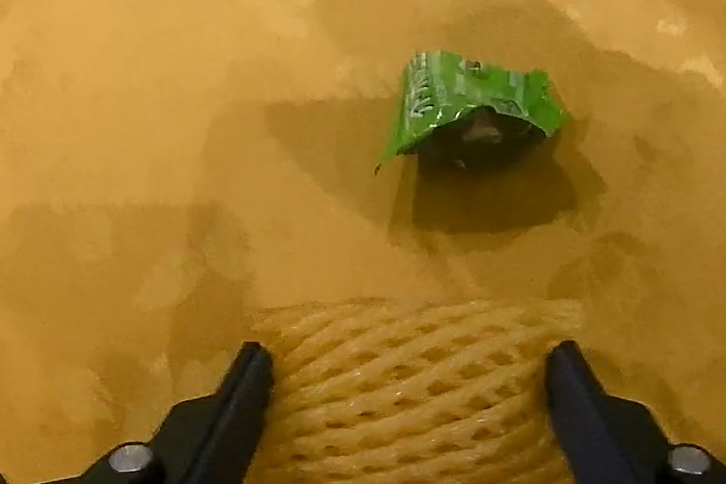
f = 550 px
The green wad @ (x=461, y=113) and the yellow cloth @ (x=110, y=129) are 12.8 centimeters apart.
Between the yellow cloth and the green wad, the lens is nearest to the green wad.
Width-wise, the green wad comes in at 5.0 centimeters.
